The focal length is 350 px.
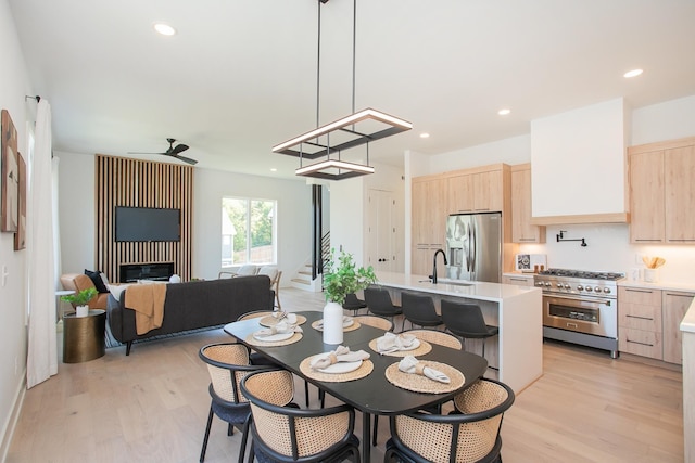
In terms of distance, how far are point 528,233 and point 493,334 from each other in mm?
2570

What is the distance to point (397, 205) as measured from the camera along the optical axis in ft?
24.6

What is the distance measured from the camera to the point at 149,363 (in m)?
3.84

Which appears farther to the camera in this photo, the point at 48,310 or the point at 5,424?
the point at 48,310

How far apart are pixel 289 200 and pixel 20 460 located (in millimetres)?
7745

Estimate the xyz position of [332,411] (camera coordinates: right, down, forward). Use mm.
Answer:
(-63, 770, 1481)

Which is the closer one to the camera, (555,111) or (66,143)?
(555,111)

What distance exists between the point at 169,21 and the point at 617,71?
13.0ft

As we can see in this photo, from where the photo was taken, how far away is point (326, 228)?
34.4 feet

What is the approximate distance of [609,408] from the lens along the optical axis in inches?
113

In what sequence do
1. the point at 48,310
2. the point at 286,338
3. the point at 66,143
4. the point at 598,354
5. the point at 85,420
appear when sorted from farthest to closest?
1. the point at 66,143
2. the point at 598,354
3. the point at 48,310
4. the point at 85,420
5. the point at 286,338

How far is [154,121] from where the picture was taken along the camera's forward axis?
187 inches

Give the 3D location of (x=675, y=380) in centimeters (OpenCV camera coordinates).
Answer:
(326, 147, 344)

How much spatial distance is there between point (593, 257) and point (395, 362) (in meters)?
4.18

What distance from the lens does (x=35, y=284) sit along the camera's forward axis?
3.29 m

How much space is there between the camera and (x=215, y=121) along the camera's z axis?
4.77 meters

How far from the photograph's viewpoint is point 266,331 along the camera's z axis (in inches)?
93.9

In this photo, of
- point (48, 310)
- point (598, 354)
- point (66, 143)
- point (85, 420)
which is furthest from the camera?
point (66, 143)

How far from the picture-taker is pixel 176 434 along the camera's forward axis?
2.49 metres

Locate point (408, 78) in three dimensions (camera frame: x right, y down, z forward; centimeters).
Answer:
(61, -152, 345)

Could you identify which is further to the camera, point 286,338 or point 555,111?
point 555,111

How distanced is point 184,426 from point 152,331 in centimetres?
202

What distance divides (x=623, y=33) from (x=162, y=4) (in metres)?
3.42
